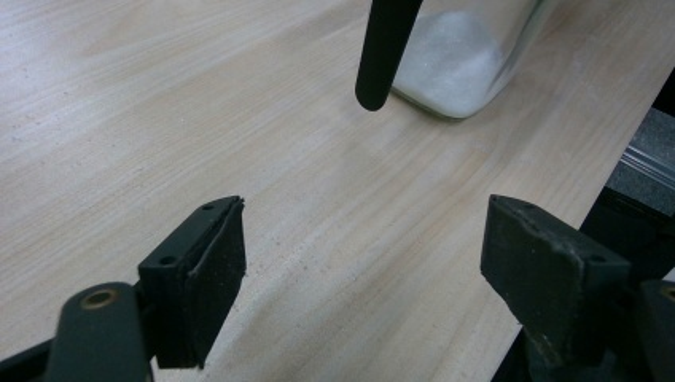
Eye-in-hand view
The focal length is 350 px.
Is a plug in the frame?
No
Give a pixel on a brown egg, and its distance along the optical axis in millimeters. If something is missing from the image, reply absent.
absent
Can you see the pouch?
No
